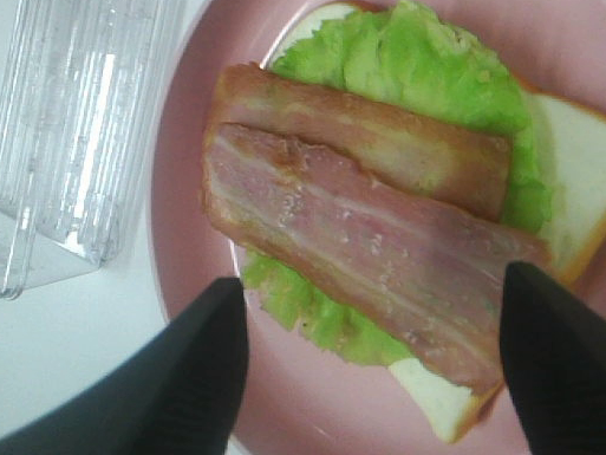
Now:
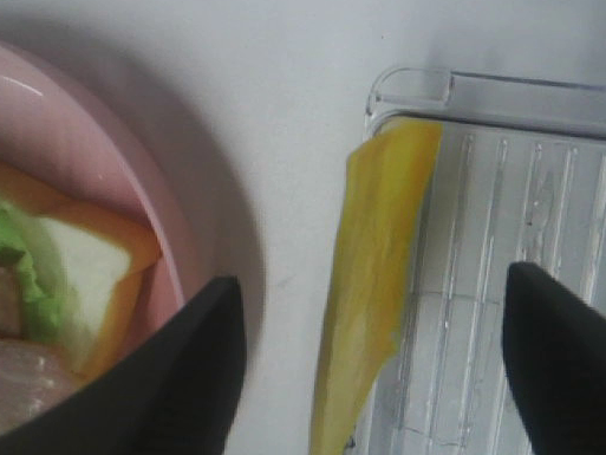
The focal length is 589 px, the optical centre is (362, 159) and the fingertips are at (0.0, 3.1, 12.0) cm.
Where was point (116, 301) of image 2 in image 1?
out of view
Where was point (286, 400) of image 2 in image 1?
out of view
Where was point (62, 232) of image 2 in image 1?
[564, 115]
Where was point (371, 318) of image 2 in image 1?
out of view
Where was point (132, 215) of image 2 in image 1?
out of view
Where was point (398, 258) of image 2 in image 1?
out of view
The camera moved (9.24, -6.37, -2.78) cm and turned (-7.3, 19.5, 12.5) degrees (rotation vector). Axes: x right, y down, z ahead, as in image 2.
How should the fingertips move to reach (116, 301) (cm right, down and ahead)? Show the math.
In image 1: out of view, so can't triangulate
Depth ≈ 19.9 cm
Right of the camera = (x - centre x) * depth / focal length = (116 - 362) * 19.9 / 589 = -8.3 cm
Down from the camera = (y - centre y) * depth / focal length = (301 - 159) * 19.9 / 589 = 4.8 cm
From the fingertips = (right, down, depth) - fingertips = (-8.3, 4.8, 19.9) - (0.0, 3.1, 12.0) = (-8.3, 1.7, 7.9) cm
Between the fingers? no
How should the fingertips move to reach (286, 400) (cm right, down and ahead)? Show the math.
In image 1: out of view, so can't triangulate
Depth ≈ 22.0 cm
Right of the camera = (x - centre x) * depth / focal length = (286 - 362) * 22.0 / 589 = -2.8 cm
Down from the camera = (y - centre y) * depth / focal length = (400 - 159) * 22.0 / 589 = 9.0 cm
From the fingertips = (right, down, depth) - fingertips = (-2.8, 9.0, 22.0) - (0.0, 3.1, 12.0) = (-2.8, 5.9, 10.0) cm
Between the fingers? no
